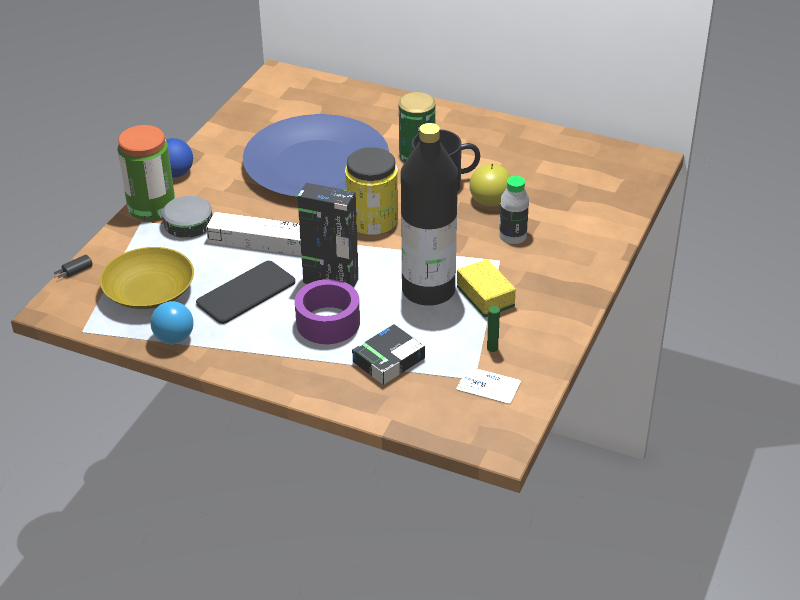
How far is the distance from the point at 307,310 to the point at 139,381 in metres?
1.244

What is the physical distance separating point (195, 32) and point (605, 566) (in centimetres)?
246.7

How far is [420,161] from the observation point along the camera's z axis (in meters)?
2.099

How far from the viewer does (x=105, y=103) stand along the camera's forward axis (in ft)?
13.928

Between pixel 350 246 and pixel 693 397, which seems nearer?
pixel 350 246

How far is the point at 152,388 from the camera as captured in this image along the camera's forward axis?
3293 millimetres

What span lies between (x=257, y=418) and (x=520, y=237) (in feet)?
3.501

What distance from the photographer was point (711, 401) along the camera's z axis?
10.640 ft

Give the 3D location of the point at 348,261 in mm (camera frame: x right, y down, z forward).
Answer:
(-83, -62, 2236)

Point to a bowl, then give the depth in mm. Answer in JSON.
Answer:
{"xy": [147, 277], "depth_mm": 2309}

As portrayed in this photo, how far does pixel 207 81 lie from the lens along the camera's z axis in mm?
4337

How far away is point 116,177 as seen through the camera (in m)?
3.949

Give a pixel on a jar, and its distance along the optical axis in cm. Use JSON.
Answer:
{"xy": [145, 171], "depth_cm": 236.1}

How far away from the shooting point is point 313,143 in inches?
102.65

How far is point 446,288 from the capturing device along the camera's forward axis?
2245 millimetres

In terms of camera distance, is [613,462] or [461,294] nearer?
[461,294]

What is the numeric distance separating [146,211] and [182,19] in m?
2.371

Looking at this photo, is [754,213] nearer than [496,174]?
No

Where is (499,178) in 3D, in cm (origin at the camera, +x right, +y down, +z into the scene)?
(17.2, -21.0, 241.3)
